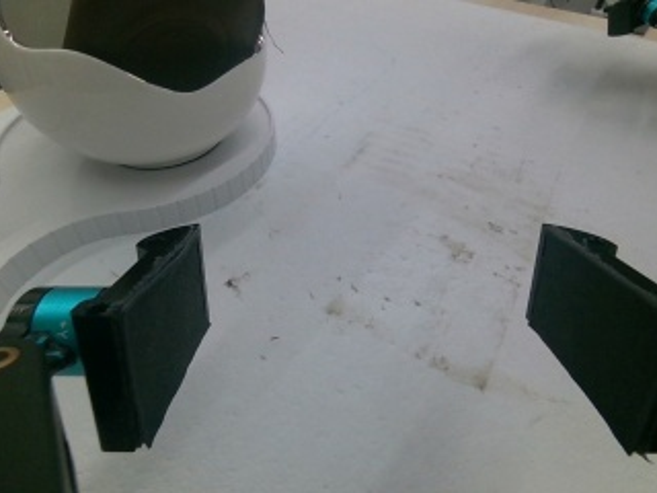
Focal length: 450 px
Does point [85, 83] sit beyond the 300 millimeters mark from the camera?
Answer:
nope
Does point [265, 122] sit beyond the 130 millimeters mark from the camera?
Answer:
yep
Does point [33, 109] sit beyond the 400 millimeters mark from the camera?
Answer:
nope
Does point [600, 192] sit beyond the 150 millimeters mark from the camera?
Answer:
yep
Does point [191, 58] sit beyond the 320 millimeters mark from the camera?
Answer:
nope
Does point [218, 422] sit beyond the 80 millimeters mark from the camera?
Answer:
yep
